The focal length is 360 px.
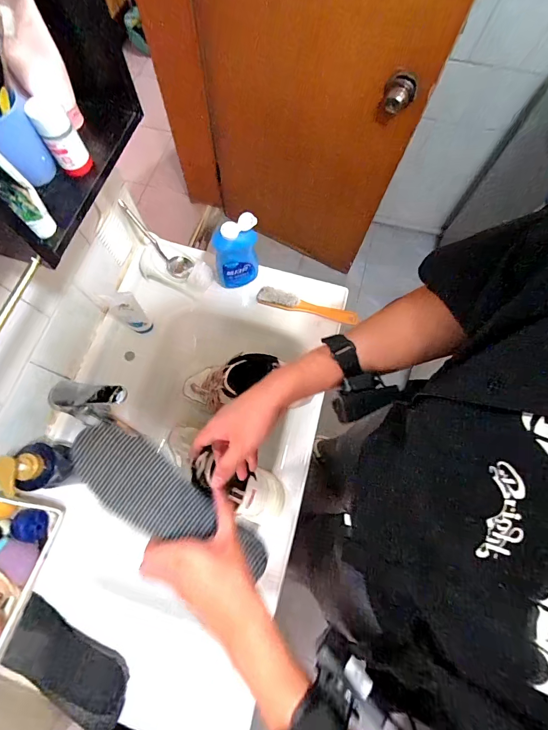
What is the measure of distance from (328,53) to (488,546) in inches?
33.39

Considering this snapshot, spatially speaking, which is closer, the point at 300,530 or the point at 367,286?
the point at 300,530

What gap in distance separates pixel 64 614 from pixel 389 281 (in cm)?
161.5

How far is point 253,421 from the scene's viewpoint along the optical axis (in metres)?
0.413

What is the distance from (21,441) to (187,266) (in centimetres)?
44.9

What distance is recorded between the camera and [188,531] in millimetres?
452

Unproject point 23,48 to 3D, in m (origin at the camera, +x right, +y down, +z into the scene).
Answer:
(-0.269, -0.339, 0.331)

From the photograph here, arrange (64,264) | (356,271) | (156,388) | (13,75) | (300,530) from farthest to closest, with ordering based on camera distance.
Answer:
(356,271) > (156,388) > (300,530) > (64,264) > (13,75)

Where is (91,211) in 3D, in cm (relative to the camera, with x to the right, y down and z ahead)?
(-32.4, -27.3, 58.9)

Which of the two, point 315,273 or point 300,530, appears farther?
point 315,273

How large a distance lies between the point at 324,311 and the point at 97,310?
0.471m

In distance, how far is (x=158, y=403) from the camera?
3.290ft

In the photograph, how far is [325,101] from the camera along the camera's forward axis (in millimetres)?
861

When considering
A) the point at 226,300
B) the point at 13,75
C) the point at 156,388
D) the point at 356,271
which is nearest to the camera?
the point at 13,75

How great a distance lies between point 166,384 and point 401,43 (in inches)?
36.73

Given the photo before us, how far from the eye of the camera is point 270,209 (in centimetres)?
155.5

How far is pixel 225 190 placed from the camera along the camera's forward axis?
1572 mm

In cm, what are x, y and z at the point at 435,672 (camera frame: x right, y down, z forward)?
(12.6, 24.0, 32.9)

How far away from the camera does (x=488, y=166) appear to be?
1.328 meters

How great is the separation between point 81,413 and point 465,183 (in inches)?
73.31

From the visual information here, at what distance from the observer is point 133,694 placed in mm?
611

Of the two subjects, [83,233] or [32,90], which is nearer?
[32,90]

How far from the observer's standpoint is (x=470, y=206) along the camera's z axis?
1506 millimetres
